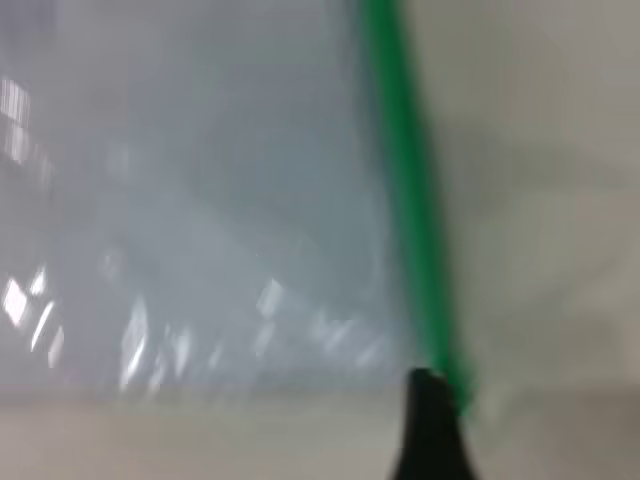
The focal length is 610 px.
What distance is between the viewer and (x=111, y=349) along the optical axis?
20.5 cm

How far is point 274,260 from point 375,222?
3.5cm

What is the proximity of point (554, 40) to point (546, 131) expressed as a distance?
29mm

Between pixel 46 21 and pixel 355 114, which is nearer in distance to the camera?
pixel 355 114

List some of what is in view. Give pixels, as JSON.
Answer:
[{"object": "zipper", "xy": [406, 200]}]

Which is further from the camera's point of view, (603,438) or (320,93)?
(320,93)

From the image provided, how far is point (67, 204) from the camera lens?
22.3 cm

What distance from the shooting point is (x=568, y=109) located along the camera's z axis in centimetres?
18.4

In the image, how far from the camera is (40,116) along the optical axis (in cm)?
23.6

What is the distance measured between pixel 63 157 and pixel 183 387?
9.9cm

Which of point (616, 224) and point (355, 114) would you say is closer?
point (616, 224)

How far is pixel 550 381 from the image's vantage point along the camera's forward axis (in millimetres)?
170

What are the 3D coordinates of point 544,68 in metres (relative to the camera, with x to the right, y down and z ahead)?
(0.071, -0.054, 0.189)

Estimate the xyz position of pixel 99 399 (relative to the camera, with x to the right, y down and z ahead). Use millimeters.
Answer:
(-71, 51, 202)

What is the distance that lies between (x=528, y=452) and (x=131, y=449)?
12.0 centimetres

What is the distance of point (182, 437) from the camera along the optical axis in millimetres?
193

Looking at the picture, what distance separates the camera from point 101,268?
21.3cm

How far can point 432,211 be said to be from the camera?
0.622 feet
